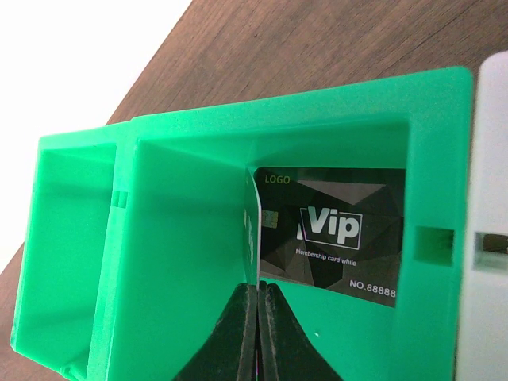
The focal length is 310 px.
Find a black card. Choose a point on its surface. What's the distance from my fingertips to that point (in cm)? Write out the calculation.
Where the fingertips would meet: pixel (257, 302), depth: about 9.5 cm
Black card: pixel (332, 221), depth: about 13.7 cm
Forward = object depth - fingertip depth = 13.7 - 9.5 = 4.2 cm
Right of the fingertips: about 3.4 cm
Down from the fingertips: about -2.0 cm
Distance = sqrt(forward^2 + right^2 + down^2) = sqrt(4.2^2 + 3.4^2 + (-2.0)^2) = 5.8 cm
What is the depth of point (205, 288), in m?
0.16
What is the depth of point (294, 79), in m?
0.18
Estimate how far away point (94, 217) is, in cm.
23.1
